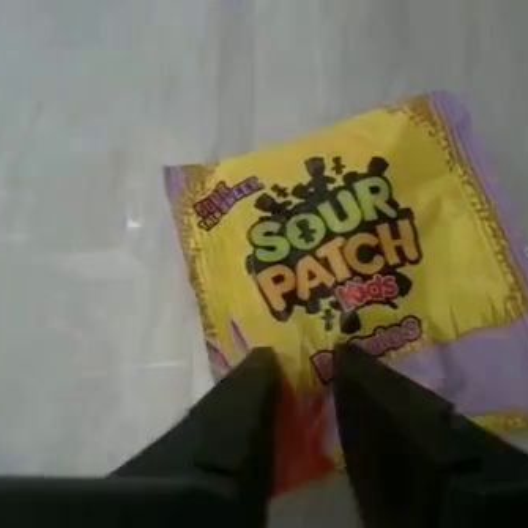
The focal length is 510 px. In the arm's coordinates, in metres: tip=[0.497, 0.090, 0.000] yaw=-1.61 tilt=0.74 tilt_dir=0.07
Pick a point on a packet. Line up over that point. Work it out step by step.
Packet: at (350, 241)
Going straight down, the gripper lands at: (309, 377)
Error right in the picture: about 0.010 m
Error up in the picture: about 0.027 m
Picture right, in the arm's axes = (cos(yaw), sin(yaw)) = (cos(-1.61), sin(-1.61)) = (-0.039, -0.999)
Picture up, in the arm's axes = (-sin(yaw), cos(yaw)) = (0.999, -0.039)
Move = error right * picture right + error up * picture up = 0.010 * (-0.039, -0.999) + 0.027 * (0.999, -0.039) = (0.027, -0.011) m
New position = tip + move = (0.497, 0.090) + (0.027, -0.011) = (0.524, 0.079) m
Length of the move = sqrt(0.027^2 + (-0.011)^2) = 0.029 m
Lined up before moving (within 0.02 m)? 0.029 >= 0.02, so no
